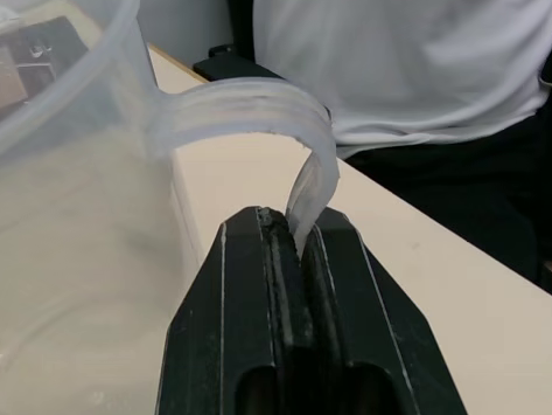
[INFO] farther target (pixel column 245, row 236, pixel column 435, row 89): Pixel column 435, row 89.
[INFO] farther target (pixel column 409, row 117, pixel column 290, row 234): Pixel column 409, row 117.
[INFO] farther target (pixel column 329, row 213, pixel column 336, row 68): Pixel column 336, row 68.
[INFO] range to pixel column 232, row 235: 72 mm.
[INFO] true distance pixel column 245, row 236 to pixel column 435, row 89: 511 mm.
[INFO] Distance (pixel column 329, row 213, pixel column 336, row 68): 506 mm.
